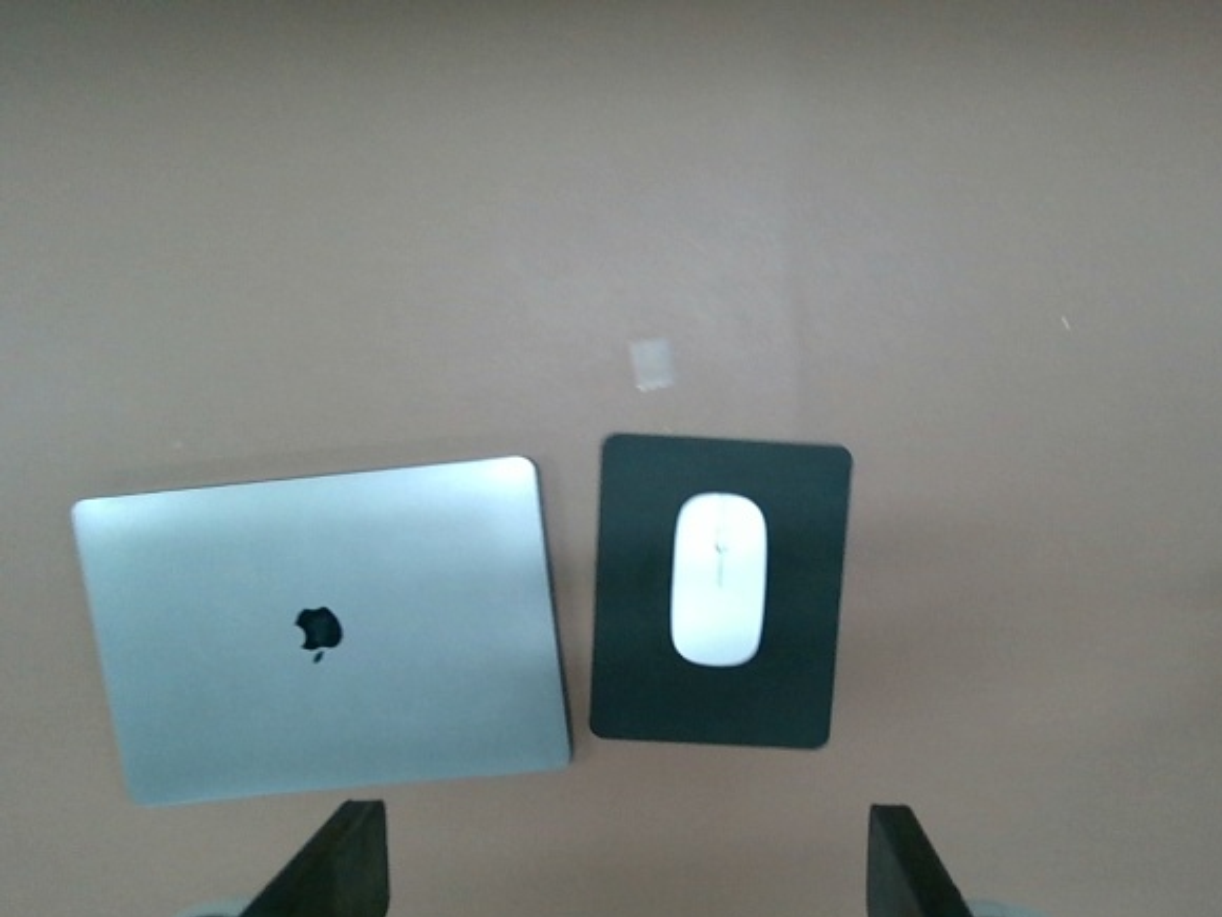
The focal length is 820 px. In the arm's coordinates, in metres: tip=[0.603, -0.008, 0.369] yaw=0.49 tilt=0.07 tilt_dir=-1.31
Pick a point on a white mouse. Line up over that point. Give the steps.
White mouse: at (719, 584)
Where the gripper would land: (674, 520)
Error right in the image ≈ 0.029 m
Error up in the image ≈ -0.043 m
Image right, in the arm's axes = (cos(yaw), sin(yaw)) = (cos(0.49), sin(0.49)) = (0.882, 0.471)
Image up, in the arm's axes = (-sin(yaw), cos(yaw)) = (-0.471, 0.882)
Move = error right × image right + error up × image up = 0.029 × (0.882, 0.471) + (-0.043) × (-0.471, 0.882) = (0.046, -0.024) m
Goal = tip + move = (0.603, -0.008) + (0.046, -0.024) = (0.649, -0.032) m
Distance to move = √(0.046² + (-0.024)²) = 0.052 m
Already lined up (within 0.02 m)? 0.052 ≥ 0.02, so no
